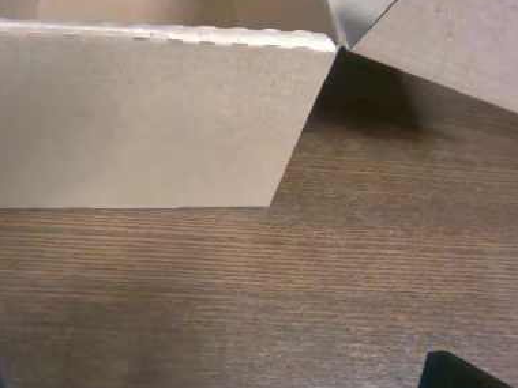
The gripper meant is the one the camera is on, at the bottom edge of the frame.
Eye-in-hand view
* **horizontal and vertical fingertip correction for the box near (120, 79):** 3.0 centimetres to the left; 5.0 centimetres up
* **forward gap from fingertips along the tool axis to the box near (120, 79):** 7.5 centimetres
